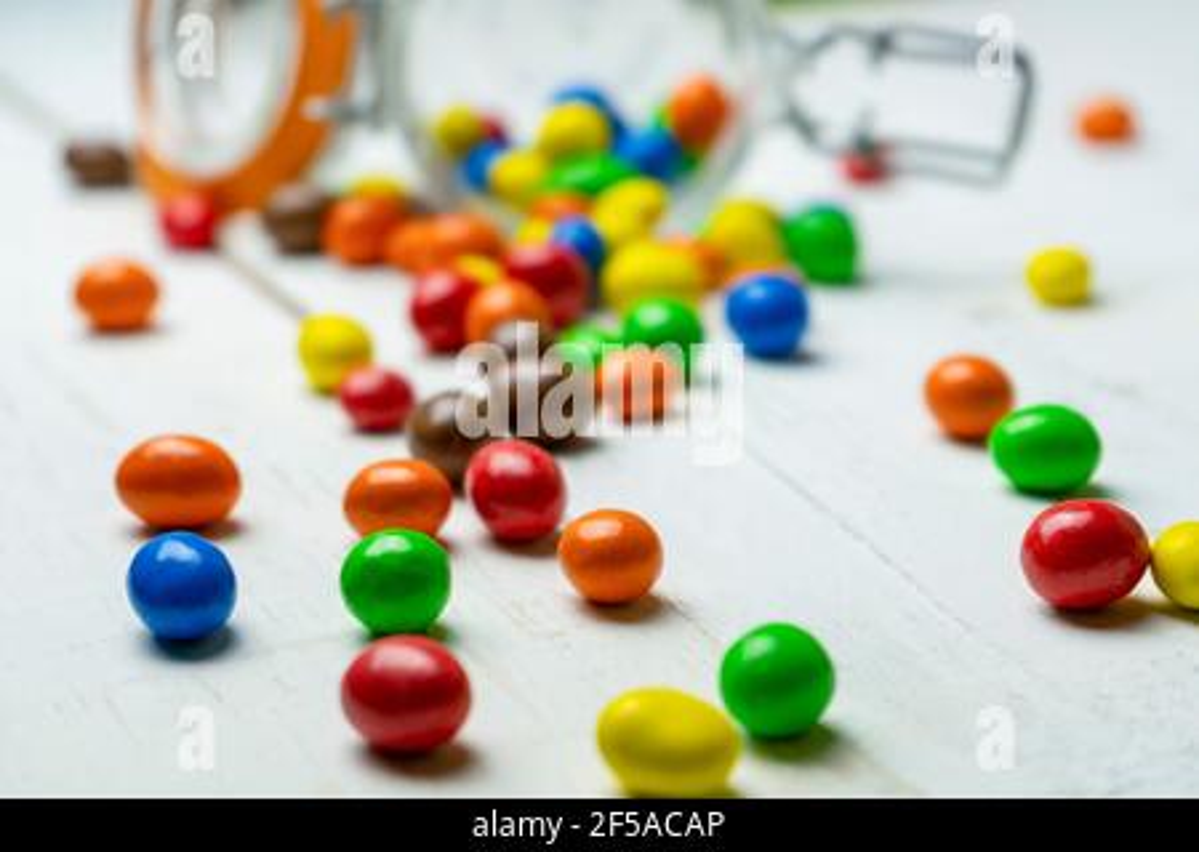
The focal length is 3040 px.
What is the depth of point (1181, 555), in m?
0.369
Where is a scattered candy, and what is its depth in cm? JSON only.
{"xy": [667, 744], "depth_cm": 33.0}
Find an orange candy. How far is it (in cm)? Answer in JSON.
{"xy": [179, 483], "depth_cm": 39.5}
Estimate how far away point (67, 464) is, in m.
0.423
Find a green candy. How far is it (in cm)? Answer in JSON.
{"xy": [1045, 448], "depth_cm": 40.2}
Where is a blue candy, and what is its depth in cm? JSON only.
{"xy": [182, 587], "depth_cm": 36.2}
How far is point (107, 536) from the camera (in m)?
0.398
